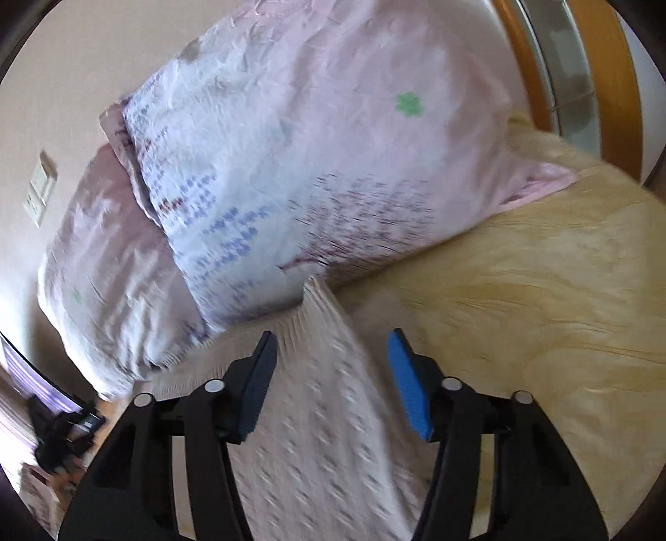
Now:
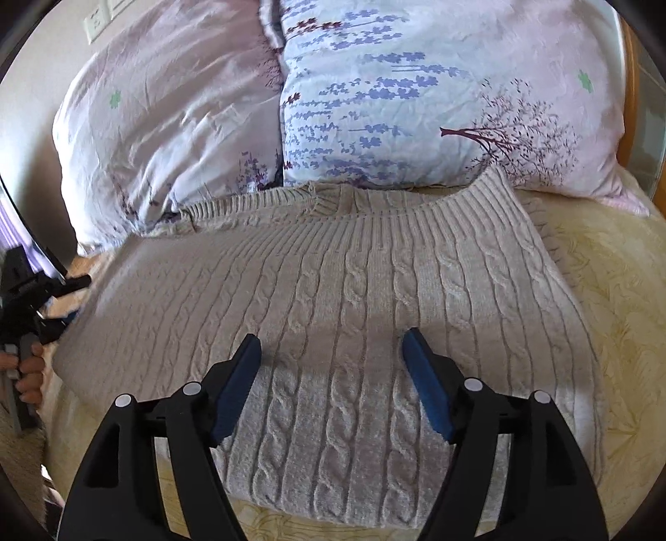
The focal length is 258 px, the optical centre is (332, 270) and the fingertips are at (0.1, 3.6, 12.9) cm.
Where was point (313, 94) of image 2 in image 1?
[192, 269]
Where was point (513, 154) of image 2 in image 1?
[353, 253]
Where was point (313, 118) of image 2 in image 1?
[200, 290]
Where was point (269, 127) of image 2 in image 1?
[185, 295]
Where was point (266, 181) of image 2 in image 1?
[201, 334]
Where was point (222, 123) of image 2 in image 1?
[154, 301]
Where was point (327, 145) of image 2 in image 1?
[217, 309]
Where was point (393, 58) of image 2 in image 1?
[219, 224]
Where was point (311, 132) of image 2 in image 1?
[204, 301]
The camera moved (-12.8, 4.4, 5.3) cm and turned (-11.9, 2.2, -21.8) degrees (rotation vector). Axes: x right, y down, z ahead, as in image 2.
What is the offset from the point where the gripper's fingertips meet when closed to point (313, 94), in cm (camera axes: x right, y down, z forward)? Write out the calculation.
Same point in image 1: (192, 269)
Lens distortion: too large to triangulate
Estimated depth ≈ 18.6 cm
Right of the camera ≈ -1.7 cm
Down from the camera ≈ -15.4 cm
From the fingertips = (right, down, depth) - fingertips = (-1.7, -15.4, 18.6) - (0.1, 3.6, 12.9) = (-1.8, -19.0, 5.7) cm
Between the fingers? no
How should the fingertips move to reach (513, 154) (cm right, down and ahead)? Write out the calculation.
Same point in image 1: (353, 253)
Lens distortion: too large to triangulate
Estimated depth ≈ 15.7 cm
Right of the camera ≈ 14.9 cm
Down from the camera ≈ -9.6 cm
From the fingertips = (right, down, depth) - fingertips = (14.9, -9.6, 15.7) - (0.1, 3.6, 12.9) = (14.8, -13.2, 2.8) cm
Between the fingers? no
